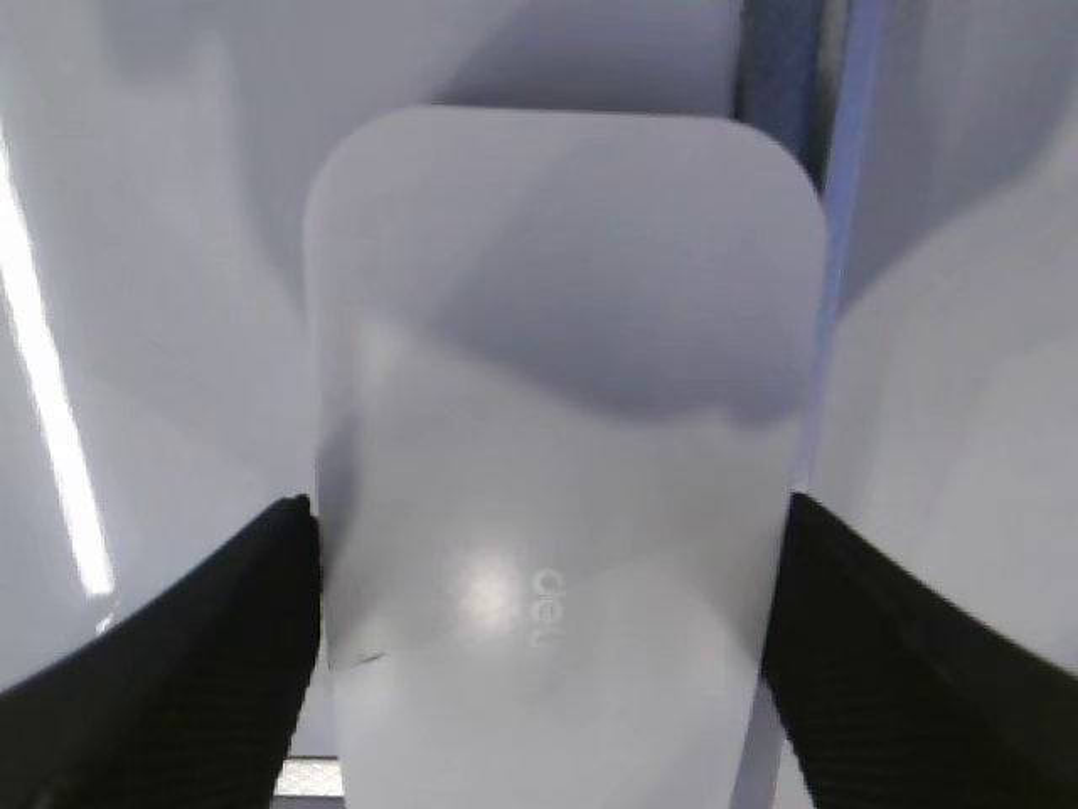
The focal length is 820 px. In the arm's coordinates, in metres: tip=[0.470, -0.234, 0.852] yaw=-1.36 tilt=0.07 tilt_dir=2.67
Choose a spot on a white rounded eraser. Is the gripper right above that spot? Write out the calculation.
White rounded eraser: pixel (555, 455)
Spot straight below the gripper: (534, 547)
Offset right in the image ≈ 0.003 m
Offset up in the image ≈ 0.022 m
Image right, in the arm's axes = (cos(yaw), sin(yaw)) = (cos(-1.36), sin(-1.36)) = (0.209, -0.978)
Image up, in the arm's axes = (-sin(yaw), cos(yaw)) = (0.978, 0.209)
Move = offset right · image right + offset up · image up = 0.003 · (0.209, -0.978) + 0.022 · (0.978, 0.209) = (0.022, 0.002) m
New position = tip + move = (0.470, -0.234) + (0.022, 0.002) = (0.492, -0.232) m
Length of the move = √(0.022² + 0.002²) = 0.022 m
Lined up (within 0.02 m)? 0.022 ≥ 0.02, so no
